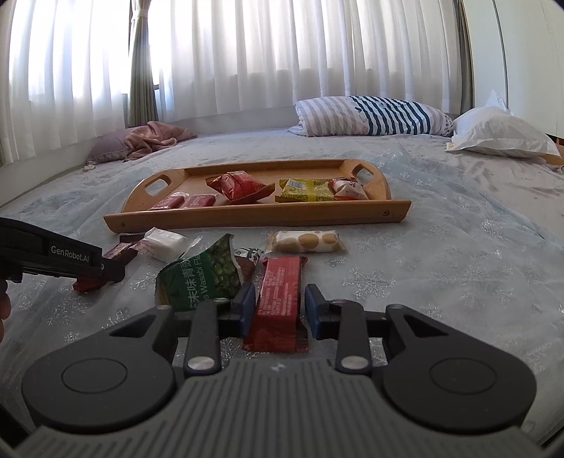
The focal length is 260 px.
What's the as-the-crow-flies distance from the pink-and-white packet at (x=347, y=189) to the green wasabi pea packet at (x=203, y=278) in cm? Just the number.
21.8
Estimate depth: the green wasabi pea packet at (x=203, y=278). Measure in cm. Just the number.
13.8
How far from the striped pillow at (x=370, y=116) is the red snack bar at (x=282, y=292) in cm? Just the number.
128.3
